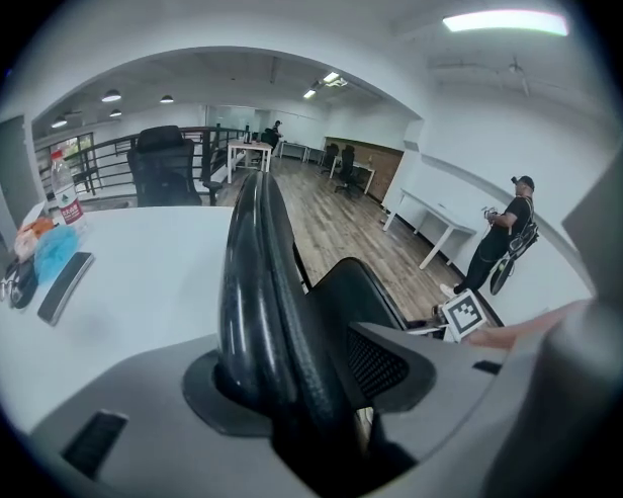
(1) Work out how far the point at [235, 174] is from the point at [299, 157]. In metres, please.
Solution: 3.947 m
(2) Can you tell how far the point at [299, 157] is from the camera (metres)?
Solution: 6.132 m
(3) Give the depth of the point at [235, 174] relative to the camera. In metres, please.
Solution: 3.181 m
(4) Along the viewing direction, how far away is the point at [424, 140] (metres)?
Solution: 2.244 m
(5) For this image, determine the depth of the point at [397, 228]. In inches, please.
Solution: 109.4 in
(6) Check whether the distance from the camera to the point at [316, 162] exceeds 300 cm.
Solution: yep
